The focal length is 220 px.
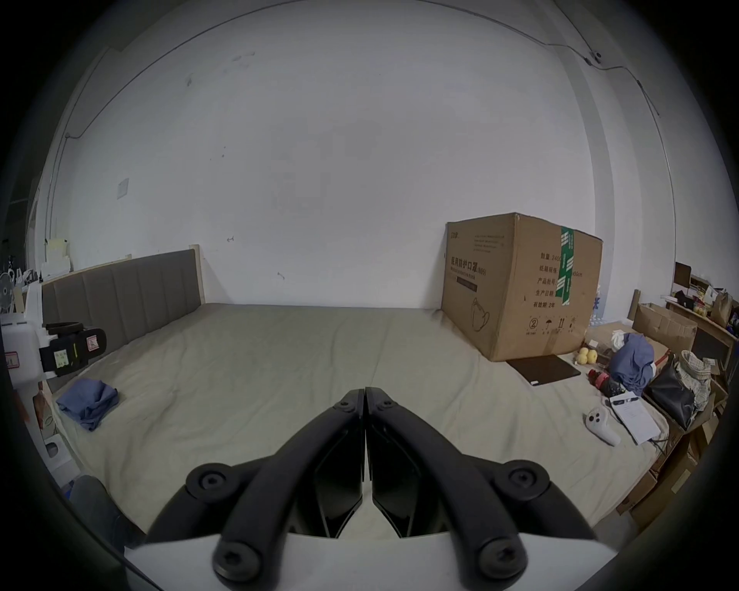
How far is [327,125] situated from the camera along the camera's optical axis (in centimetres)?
95.9

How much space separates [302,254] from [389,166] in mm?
670

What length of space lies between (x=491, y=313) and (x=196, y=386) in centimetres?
94.6

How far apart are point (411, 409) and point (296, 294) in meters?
0.944

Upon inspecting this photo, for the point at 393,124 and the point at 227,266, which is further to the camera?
the point at 227,266

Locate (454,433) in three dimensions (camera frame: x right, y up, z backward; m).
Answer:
(0.177, -0.286, -0.376)

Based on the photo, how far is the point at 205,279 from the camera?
115.5 centimetres

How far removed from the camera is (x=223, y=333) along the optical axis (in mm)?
771

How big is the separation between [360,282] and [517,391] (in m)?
0.915

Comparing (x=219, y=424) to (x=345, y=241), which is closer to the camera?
(x=219, y=424)

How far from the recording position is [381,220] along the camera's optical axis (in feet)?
3.654

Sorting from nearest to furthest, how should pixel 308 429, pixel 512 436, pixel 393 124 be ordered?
pixel 308 429
pixel 512 436
pixel 393 124

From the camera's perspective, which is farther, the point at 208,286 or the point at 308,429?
the point at 208,286

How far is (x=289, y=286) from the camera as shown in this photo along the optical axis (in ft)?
3.905

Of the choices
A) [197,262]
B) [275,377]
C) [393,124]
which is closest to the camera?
[275,377]

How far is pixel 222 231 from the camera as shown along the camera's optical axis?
1090mm

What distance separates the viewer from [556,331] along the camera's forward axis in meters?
0.626

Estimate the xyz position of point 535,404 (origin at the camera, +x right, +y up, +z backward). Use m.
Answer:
(0.435, -0.284, -0.419)

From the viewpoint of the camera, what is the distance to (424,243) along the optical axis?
3.776ft

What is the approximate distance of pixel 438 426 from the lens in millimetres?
397

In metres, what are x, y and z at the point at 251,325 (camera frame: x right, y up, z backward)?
(-0.521, -0.130, -0.873)

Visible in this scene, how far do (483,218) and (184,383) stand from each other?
1138mm

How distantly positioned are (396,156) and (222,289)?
129.3 cm
